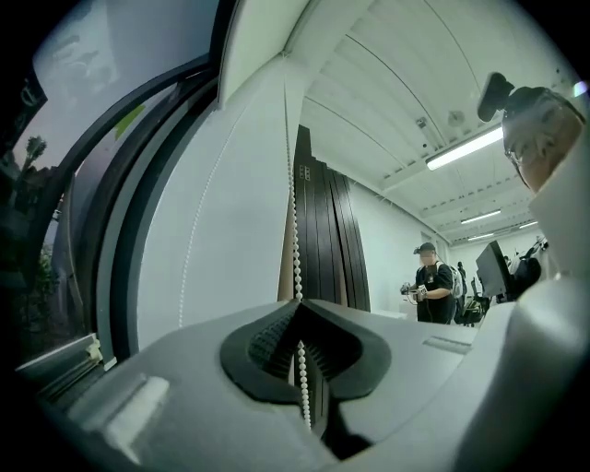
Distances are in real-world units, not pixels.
The distance from pixel (321, 175) to pixel (380, 153) is 169.9 cm.
The camera's distance to pixel (249, 195) comes out to 25.5 cm.
Measured in 3D, the distance from pixel (223, 154) to pixel (348, 136) is 178.3 cm.
In this image, the depth of pixel (182, 174) is roughly 20.6 cm.
Judging by eye, pixel (223, 154) is 24.8 cm from the camera.
